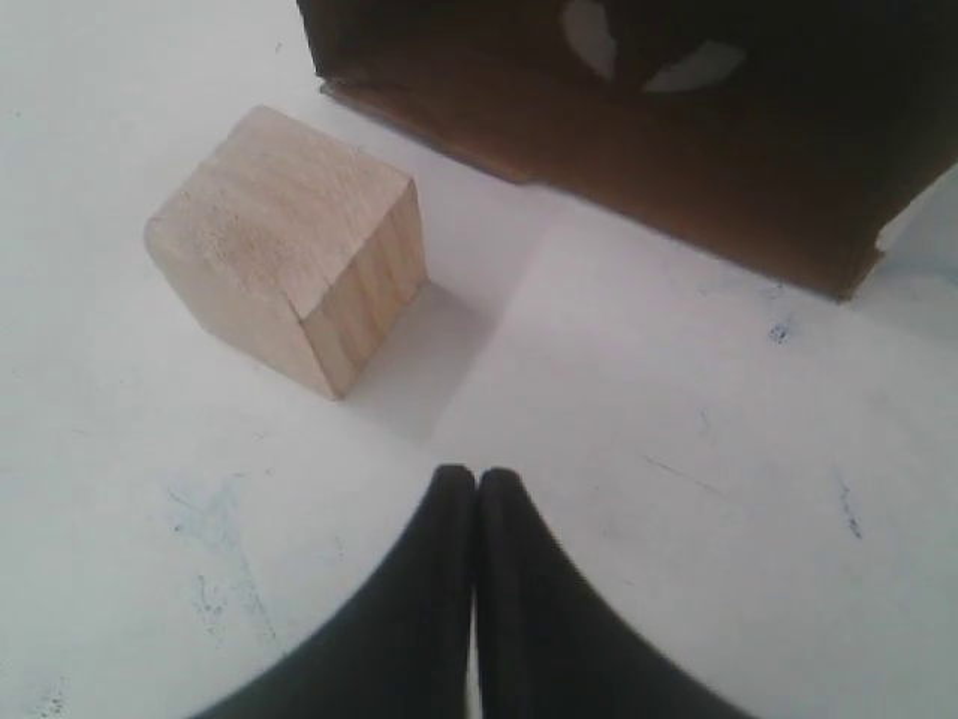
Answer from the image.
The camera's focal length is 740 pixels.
> In its own camera frame, must the tool tip rise or drop to point straight at the box @ x=780, y=168?
Up
> How far does the arm still need to advance before the fingertips are even with the cube? Use mm.
114 mm
> Report the distance the box @ x=780, y=168 lies ahead of the fingertips along the gripper's heading. Use mm.
208 mm
> What's the sideways correction so the jaws line up with the box @ x=780, y=168? Use mm.
128 mm to the right
> sideways offset the cube vs gripper
Use mm.
54 mm to the left
